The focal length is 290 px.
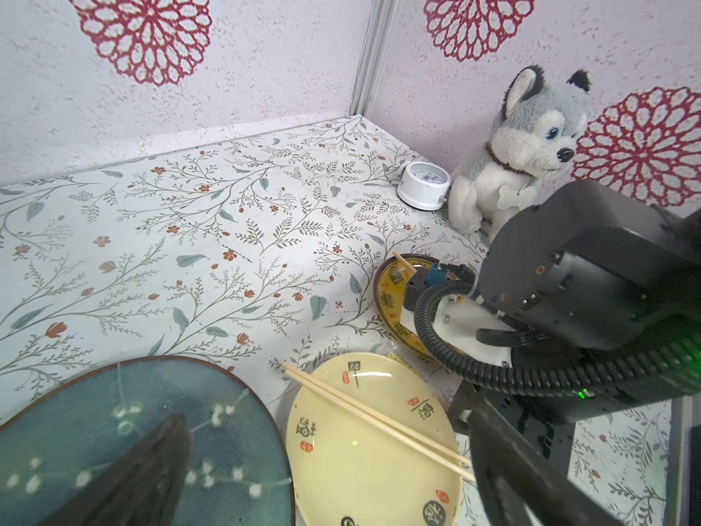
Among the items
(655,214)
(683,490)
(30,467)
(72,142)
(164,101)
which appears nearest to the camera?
(655,214)

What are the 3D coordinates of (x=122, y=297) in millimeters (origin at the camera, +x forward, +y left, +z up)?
(293, 236, -34)

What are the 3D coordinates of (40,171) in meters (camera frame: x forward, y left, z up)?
(0.385, 0.429, 0.119)

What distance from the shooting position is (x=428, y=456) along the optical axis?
25.8 cm

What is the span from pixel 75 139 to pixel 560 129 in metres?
0.648

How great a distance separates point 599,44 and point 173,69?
2.079ft

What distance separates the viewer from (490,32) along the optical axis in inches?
20.96

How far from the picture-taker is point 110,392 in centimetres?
21.8

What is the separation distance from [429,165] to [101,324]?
51.3cm

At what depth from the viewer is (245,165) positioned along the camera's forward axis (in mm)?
488

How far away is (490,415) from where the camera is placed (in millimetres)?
87

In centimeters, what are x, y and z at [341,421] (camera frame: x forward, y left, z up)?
(26.0, 0.9, -13.0)

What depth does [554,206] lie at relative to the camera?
0.495 feet

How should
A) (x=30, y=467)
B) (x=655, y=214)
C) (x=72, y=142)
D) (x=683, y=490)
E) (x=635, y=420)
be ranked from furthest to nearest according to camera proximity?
(x=72, y=142) → (x=635, y=420) → (x=683, y=490) → (x=30, y=467) → (x=655, y=214)

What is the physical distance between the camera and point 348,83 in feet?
2.283

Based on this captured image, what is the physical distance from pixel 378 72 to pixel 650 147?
0.526m

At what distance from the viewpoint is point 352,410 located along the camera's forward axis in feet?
0.841

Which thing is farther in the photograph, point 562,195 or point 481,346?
point 481,346

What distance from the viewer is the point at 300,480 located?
221 millimetres

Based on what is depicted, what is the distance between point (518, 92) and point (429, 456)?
40.6 cm

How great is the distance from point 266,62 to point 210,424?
551 millimetres

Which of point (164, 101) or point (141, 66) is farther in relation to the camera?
point (164, 101)

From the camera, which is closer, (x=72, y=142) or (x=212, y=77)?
(x=72, y=142)
